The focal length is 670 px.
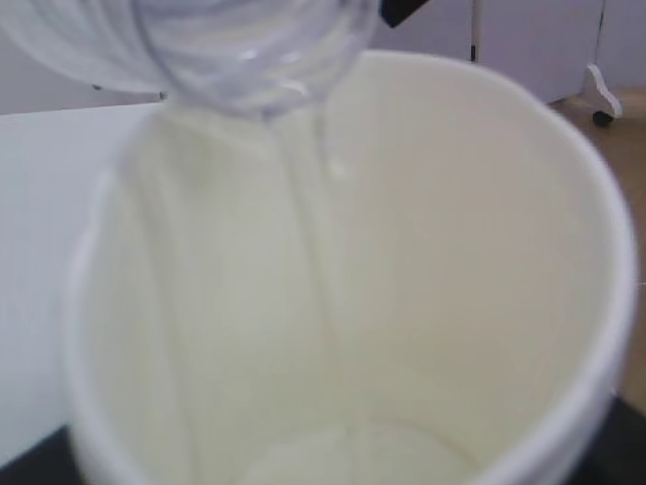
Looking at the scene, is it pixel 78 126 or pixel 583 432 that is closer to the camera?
pixel 583 432

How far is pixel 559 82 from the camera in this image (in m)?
1.955

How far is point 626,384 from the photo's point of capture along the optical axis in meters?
1.232

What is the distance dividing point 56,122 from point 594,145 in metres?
1.655

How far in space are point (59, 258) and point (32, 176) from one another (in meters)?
0.113

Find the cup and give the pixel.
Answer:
(482, 295)

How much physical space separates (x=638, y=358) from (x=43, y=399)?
3.938ft

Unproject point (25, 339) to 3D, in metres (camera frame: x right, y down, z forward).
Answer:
(-0.153, 0.049, 0.359)

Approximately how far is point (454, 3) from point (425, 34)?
0.106m

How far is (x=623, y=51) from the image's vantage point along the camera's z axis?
1.931m

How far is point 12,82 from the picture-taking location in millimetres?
880

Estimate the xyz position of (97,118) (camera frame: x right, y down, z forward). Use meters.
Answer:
(-0.187, -0.104, 0.561)

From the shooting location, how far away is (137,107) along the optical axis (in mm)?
572

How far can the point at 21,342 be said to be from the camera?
357 mm

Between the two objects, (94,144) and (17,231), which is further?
(94,144)

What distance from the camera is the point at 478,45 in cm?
179.6

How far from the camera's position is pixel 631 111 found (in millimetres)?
2010

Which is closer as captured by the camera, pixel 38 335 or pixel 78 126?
pixel 38 335
